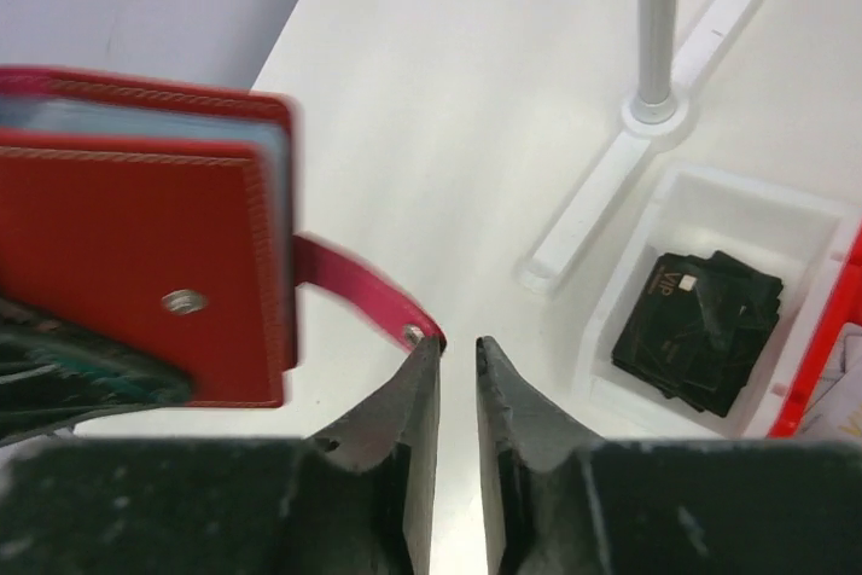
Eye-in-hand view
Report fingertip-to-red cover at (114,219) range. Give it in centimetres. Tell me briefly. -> About 9.1 centimetres from the red cover at (114,219).
